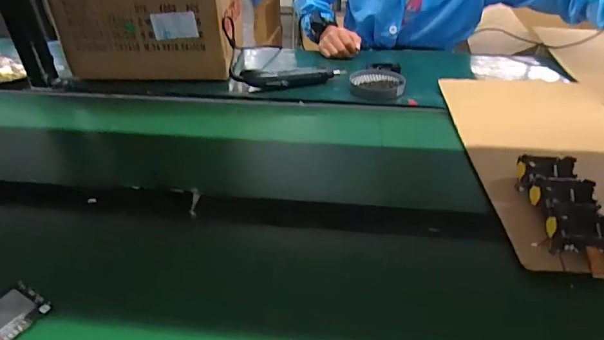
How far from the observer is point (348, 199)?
68.7 cm

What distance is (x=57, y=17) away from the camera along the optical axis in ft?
2.68

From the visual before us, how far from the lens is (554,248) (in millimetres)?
476

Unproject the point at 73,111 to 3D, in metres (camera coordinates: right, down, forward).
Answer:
(-0.459, -0.117, 0.810)

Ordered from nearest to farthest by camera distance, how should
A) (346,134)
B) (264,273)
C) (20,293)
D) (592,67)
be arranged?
(20,293), (264,273), (346,134), (592,67)

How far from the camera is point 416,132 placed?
2.350 ft

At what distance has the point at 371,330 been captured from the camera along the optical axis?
646mm

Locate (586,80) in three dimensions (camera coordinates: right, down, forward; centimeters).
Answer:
(63.3, -19.8, 89.7)

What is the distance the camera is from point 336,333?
0.65 m

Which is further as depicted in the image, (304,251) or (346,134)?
(346,134)

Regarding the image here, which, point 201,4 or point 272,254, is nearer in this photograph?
point 272,254

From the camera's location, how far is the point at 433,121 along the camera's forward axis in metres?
0.74

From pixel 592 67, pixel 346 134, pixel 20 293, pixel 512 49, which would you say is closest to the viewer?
pixel 20 293

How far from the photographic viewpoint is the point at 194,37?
0.83 meters

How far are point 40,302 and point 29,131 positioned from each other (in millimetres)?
442

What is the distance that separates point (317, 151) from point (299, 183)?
64 millimetres

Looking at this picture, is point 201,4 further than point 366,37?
No

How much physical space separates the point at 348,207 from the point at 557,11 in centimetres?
79.0

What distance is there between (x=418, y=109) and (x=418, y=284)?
33.4 centimetres

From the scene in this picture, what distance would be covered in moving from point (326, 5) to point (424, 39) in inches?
11.65

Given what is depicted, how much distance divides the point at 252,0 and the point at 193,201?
190.0 cm

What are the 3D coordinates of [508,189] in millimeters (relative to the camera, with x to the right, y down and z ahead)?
(292, 28, 570)

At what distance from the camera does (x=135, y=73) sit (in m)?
0.87
